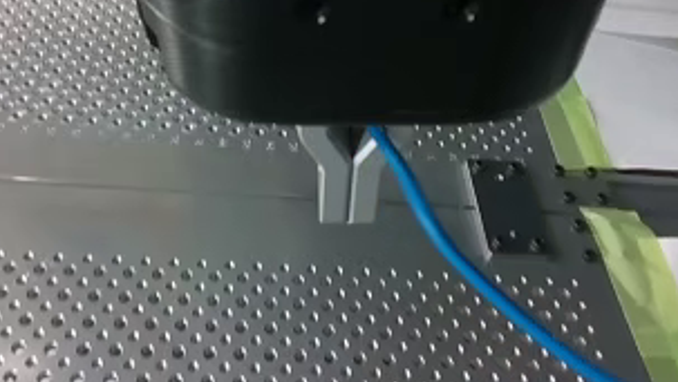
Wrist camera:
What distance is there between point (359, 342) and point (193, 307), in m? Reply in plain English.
Point (359, 342) and point (193, 307) sit about 0.115m from each other.

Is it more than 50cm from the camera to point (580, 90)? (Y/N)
Y

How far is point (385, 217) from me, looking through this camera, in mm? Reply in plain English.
Point (385, 217) appears at a camera distance of 540mm.

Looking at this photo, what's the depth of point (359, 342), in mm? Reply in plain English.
In this image, the depth of point (359, 342) is roughly 464mm.

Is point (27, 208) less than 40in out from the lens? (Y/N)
Y

